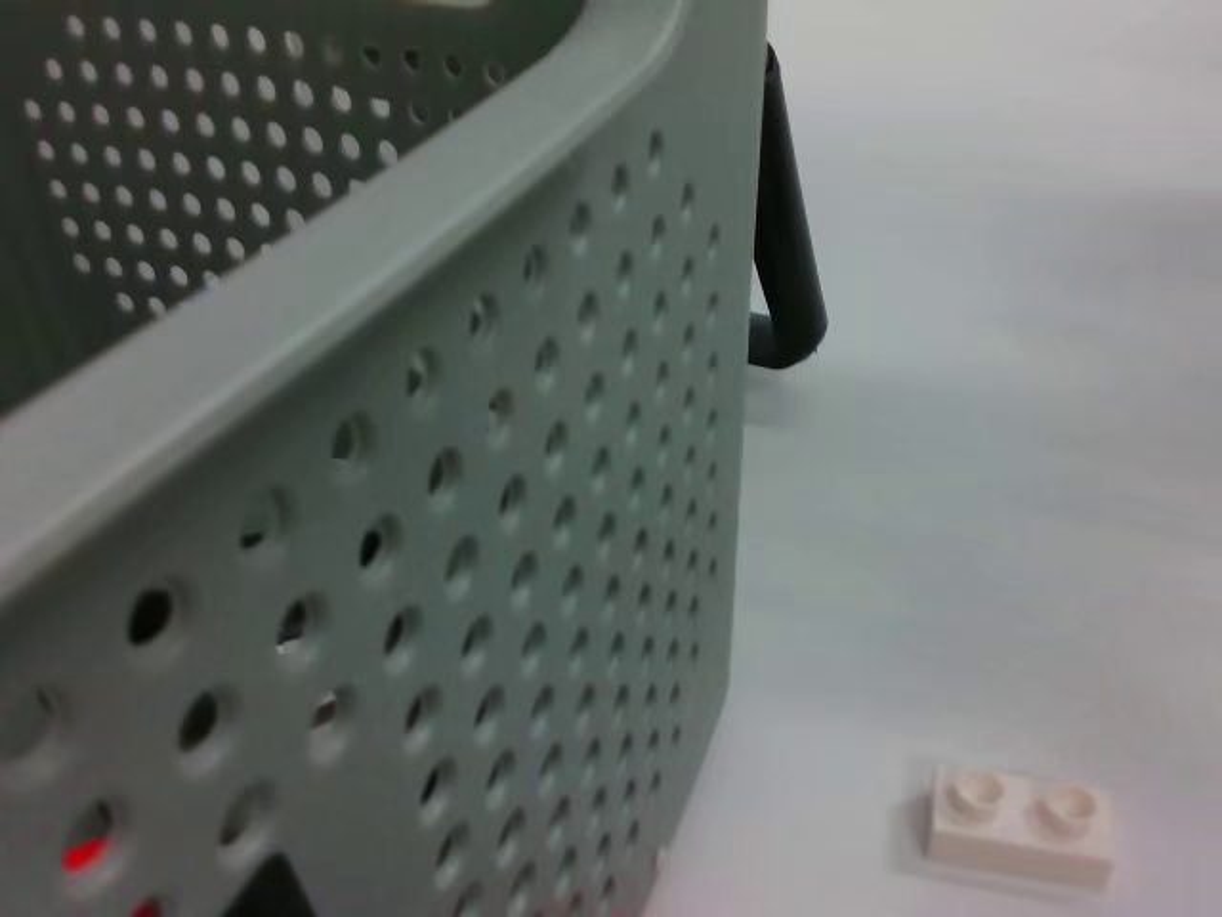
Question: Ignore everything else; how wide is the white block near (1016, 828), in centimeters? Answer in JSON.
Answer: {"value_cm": 1.8}

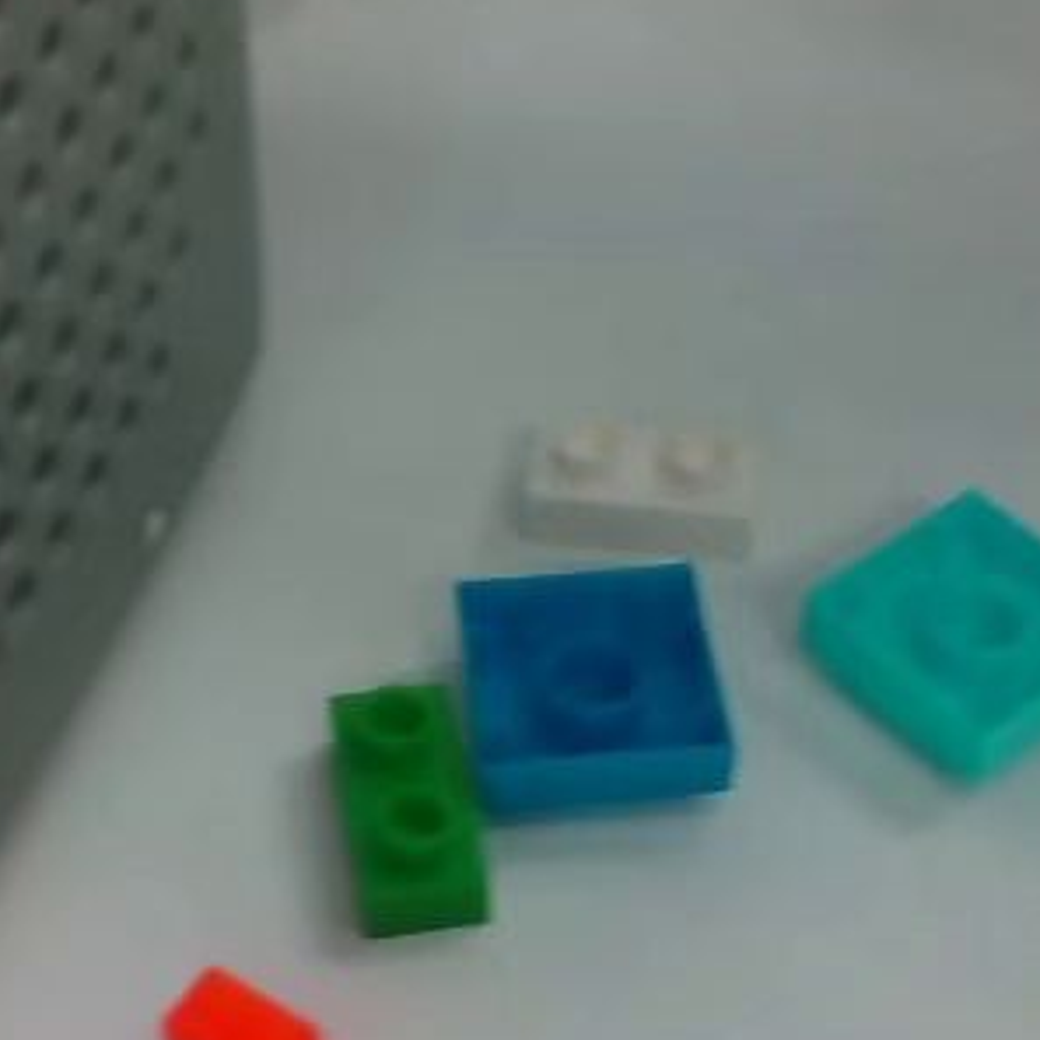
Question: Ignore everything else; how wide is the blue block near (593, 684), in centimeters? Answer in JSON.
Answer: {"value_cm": 3.2}

